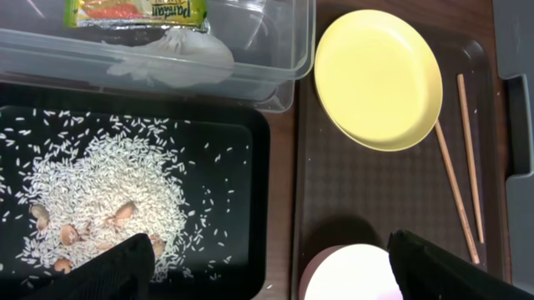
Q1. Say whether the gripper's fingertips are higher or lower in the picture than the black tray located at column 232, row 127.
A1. lower

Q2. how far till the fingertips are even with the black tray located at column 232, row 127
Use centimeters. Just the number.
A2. 21.5

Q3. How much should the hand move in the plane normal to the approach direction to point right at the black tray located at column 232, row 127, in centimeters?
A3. left 4.1, down 3.9

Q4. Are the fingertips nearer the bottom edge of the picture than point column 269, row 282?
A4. no

